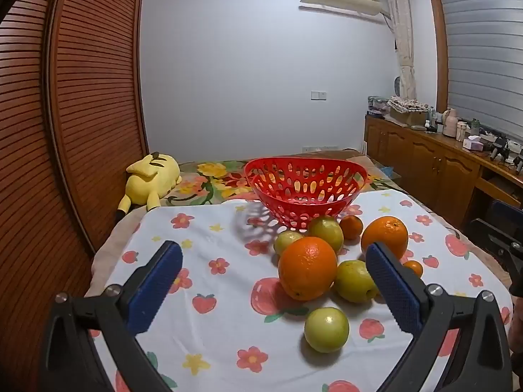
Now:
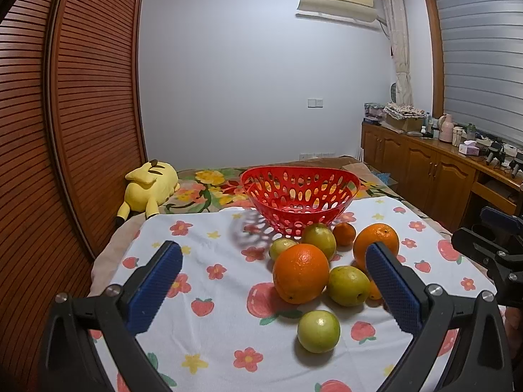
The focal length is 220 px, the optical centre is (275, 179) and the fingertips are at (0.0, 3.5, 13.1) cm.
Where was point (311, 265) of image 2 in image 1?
[319, 259]
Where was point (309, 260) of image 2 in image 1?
[316, 254]
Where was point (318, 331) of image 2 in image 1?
[326, 329]
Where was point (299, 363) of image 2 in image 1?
[306, 363]
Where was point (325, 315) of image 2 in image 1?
[333, 313]
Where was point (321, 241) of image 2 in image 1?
[328, 234]
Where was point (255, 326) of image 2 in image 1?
[260, 324]
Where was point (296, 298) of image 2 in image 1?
[303, 295]
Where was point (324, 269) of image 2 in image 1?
[331, 264]
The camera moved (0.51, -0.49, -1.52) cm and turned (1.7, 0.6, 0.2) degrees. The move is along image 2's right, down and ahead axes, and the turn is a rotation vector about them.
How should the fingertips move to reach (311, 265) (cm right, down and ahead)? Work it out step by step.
Match in image 1: (319, 259)
Lens distortion: small
With the camera's turn undone = (319, 259) rotated by (-1.7, -0.6, -0.2) degrees = (317, 266)
Parallax in x = 317 - 311 = 6 px, too small to triangulate
Depth ~ 26.0 cm
Right of the camera ~ 4.6 cm
Down from the camera ~ 10.9 cm
From the fingertips = (right, down, depth) - fingertips = (4.6, 10.9, 26.0) - (0.0, 3.5, 13.1) = (4.6, 7.4, 12.9) cm
Between the fingers? no
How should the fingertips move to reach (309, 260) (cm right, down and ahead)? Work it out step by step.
Match in image 1: (316, 254)
Lens distortion: small
With the camera's turn undone = (316, 254) rotated by (-1.7, -0.6, -0.2) degrees = (314, 261)
Parallax in x = 314 - 309 = 5 px, too small to triangulate
Depth ~ 26.4 cm
Right of the camera ~ 4.3 cm
Down from the camera ~ 10.4 cm
From the fingertips = (right, down, depth) - fingertips = (4.3, 10.4, 26.4) - (0.0, 3.5, 13.1) = (4.3, 6.9, 13.3) cm
Between the fingers? no
